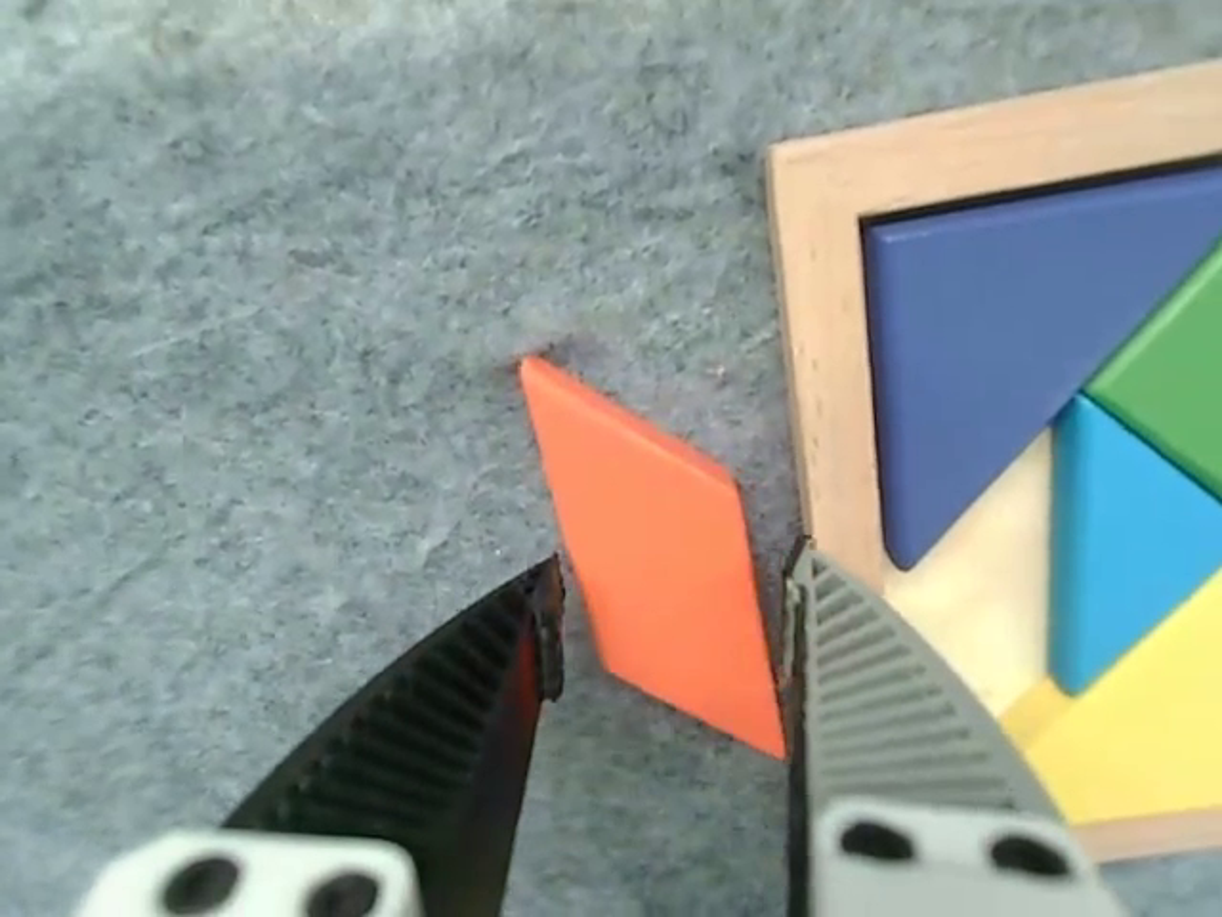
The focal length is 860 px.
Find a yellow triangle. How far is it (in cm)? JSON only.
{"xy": [1131, 749], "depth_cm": 13.1}
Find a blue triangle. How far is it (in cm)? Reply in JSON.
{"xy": [1003, 300], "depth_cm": 10.6}
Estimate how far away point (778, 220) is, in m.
0.10
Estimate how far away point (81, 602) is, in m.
0.14
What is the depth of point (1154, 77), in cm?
9.7
